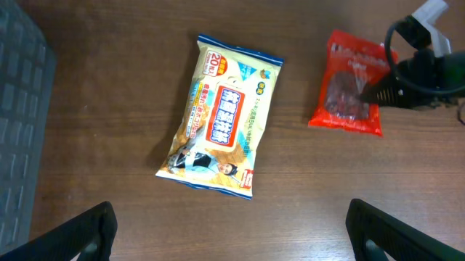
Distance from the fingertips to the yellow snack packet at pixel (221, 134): 24.0 cm.
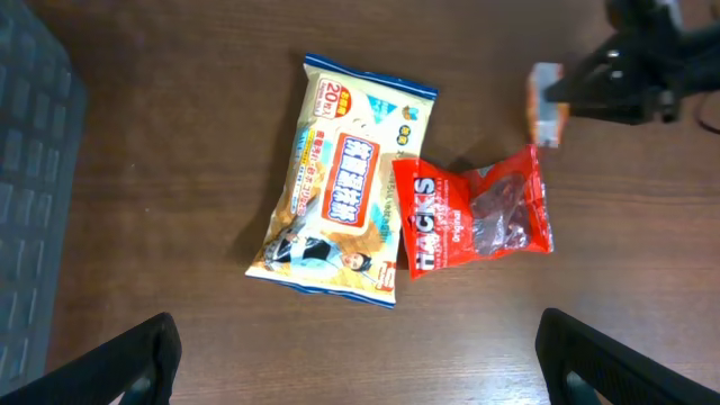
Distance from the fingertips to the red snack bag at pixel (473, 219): 27.0 cm.
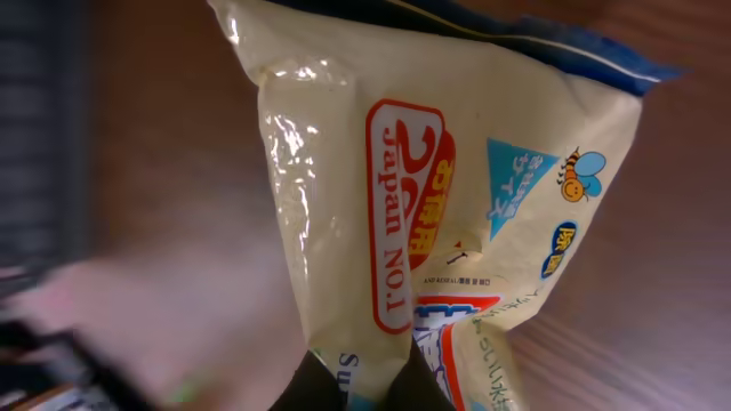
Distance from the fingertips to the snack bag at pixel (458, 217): 5.1 cm.
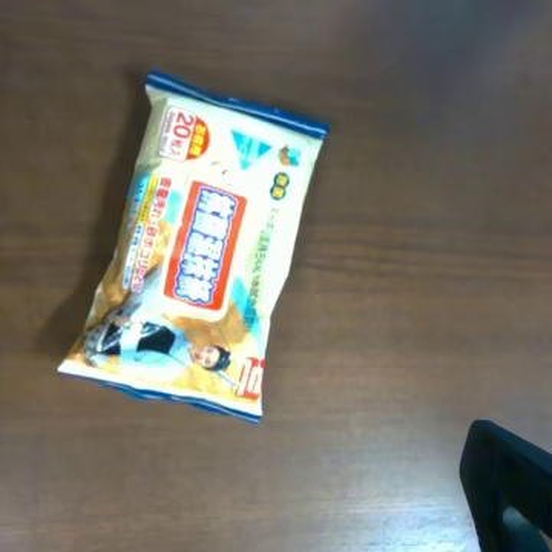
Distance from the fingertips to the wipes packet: 24.2 cm.
